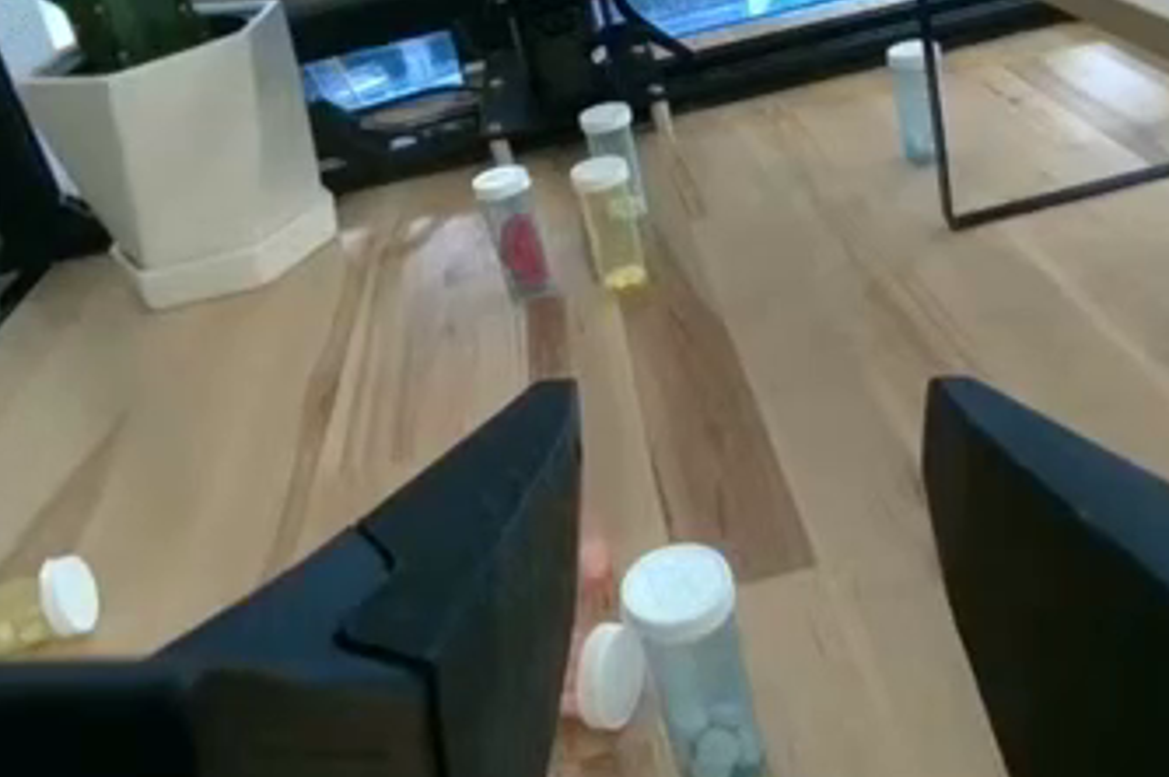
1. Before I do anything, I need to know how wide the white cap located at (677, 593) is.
about 2.6 cm
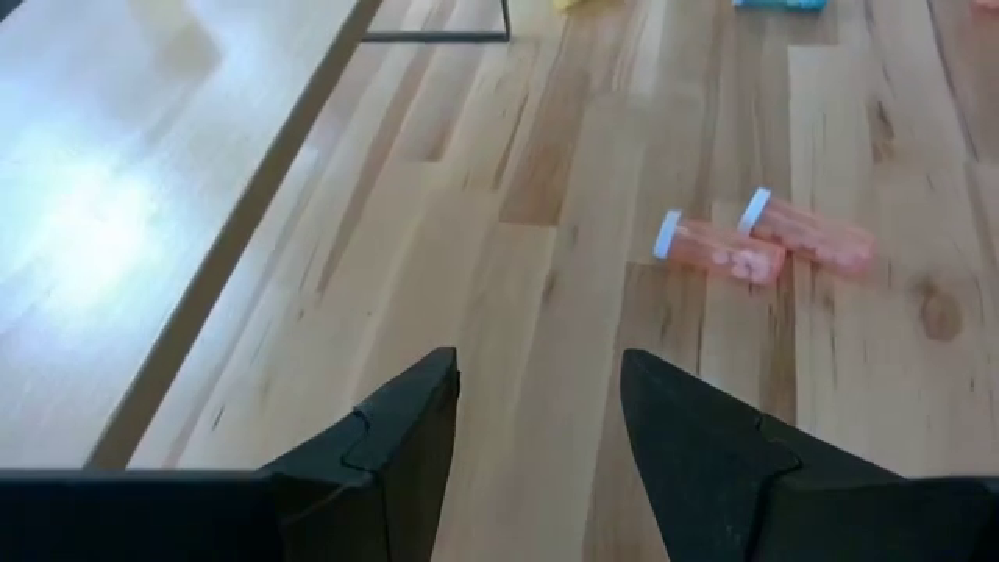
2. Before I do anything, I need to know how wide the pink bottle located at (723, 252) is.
about 2.3 cm
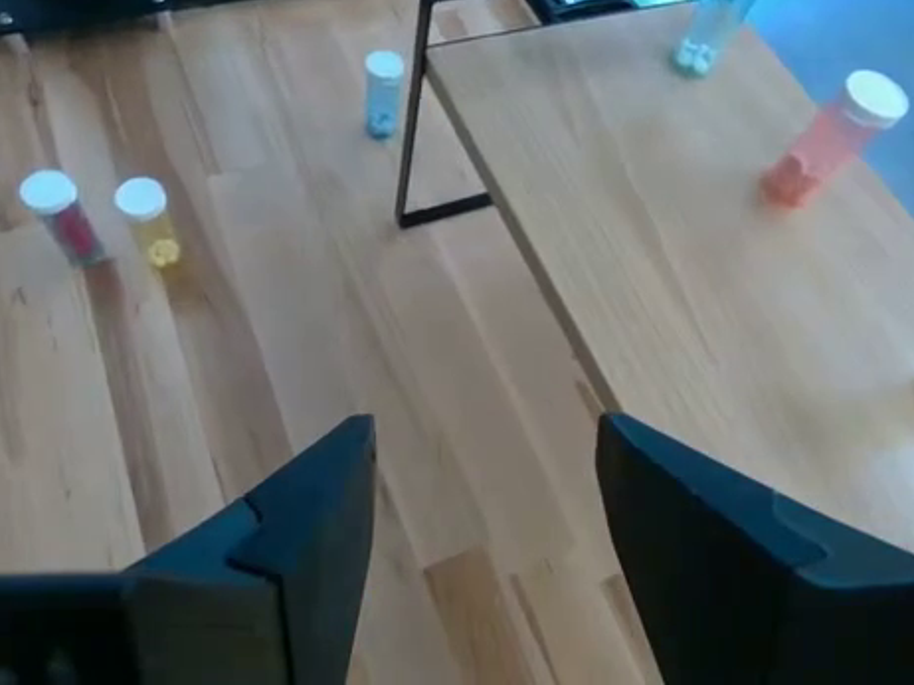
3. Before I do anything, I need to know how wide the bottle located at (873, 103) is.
about 2.3 cm
